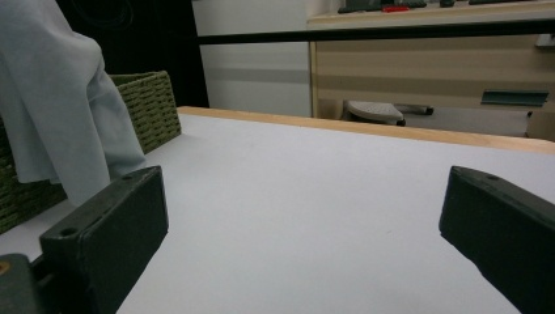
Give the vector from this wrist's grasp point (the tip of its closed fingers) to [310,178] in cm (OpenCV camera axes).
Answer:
(3.5, 2.2, 25.7)

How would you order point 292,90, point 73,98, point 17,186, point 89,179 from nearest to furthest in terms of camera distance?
point 73,98
point 89,179
point 17,186
point 292,90

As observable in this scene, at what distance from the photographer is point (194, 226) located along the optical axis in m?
0.31

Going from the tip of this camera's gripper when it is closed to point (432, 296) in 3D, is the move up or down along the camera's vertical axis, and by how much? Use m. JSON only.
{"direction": "down", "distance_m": 0.098}

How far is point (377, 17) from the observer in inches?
51.06

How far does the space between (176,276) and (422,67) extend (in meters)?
1.40

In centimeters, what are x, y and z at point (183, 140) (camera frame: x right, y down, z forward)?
(-17.0, -2.9, 51.9)

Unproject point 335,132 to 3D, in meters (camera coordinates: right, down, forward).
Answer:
(0.101, -0.041, 0.489)

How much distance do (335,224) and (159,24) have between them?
163.6cm

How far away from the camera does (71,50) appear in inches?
10.84

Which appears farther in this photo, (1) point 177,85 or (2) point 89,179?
(1) point 177,85

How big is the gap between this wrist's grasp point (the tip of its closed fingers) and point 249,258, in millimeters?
174

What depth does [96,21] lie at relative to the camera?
1.38 m

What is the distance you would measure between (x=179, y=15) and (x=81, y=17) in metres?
0.45

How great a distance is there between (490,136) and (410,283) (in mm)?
364

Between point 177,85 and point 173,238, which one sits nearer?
point 173,238

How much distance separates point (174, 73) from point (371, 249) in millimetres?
1661

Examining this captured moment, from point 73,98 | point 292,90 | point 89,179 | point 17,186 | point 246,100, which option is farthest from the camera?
point 246,100

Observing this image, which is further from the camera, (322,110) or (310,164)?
(322,110)

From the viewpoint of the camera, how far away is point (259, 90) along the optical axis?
1.75 meters

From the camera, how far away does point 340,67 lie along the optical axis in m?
1.52

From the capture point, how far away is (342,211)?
30.7 centimetres

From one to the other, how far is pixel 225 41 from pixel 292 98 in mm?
510

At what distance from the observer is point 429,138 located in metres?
0.46

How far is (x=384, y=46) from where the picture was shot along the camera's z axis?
4.423 feet

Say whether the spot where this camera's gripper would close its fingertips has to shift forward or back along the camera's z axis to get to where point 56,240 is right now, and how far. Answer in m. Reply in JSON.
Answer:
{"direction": "back", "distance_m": 0.057}

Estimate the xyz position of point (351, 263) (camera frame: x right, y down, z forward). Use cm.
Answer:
(6.4, 9.2, 24.4)
